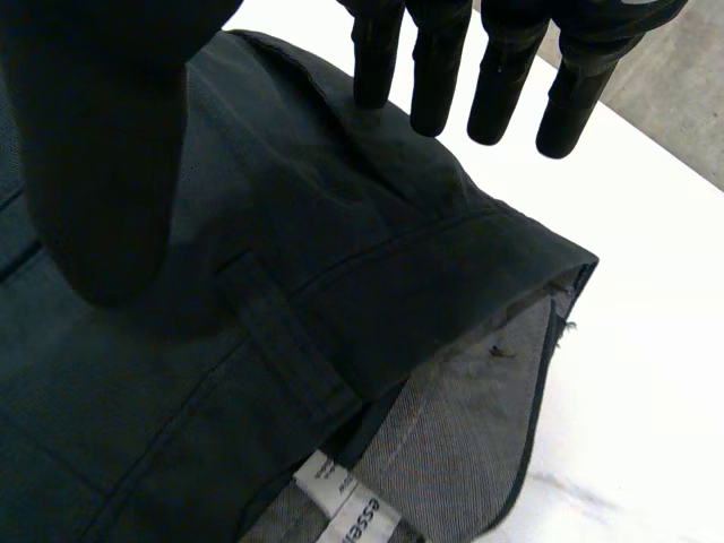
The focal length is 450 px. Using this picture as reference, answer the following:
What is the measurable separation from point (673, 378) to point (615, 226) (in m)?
0.141

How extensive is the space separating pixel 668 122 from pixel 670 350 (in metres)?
0.410

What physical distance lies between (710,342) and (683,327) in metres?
0.019

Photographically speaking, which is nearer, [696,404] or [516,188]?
[696,404]

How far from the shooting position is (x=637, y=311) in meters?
0.273

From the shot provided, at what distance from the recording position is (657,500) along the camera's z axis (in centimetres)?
18.4

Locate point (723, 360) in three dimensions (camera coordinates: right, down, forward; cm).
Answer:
(22.4, 5.7, 27.0)

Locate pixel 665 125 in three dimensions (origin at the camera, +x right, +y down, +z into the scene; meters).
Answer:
(0.377, -0.175, 0.541)

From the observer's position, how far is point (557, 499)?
0.551 ft

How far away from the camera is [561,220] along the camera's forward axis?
0.320 meters

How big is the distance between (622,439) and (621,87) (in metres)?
0.525

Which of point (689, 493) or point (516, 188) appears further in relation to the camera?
point (516, 188)

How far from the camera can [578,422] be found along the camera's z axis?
0.646ft

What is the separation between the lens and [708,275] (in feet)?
1.132

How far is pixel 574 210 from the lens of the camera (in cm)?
33.6

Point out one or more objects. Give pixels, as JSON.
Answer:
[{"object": "waistband", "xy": [396, 296]}]

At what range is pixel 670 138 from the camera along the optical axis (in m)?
0.540
